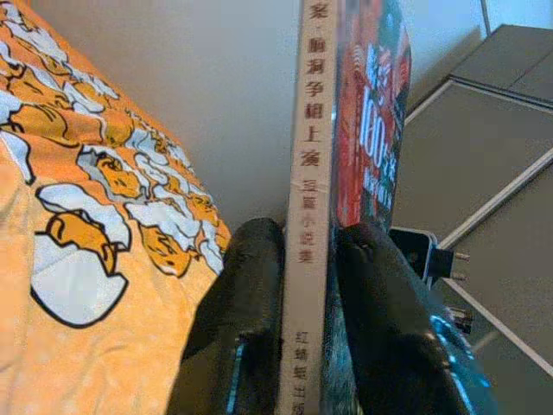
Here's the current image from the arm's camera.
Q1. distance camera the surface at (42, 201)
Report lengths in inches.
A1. About 17.3 inches

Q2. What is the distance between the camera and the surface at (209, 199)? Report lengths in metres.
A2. About 1.115 metres

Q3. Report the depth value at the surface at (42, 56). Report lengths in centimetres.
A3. About 84.7 centimetres

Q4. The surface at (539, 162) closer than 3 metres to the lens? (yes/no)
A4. Yes

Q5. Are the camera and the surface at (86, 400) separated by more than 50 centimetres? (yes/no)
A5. No

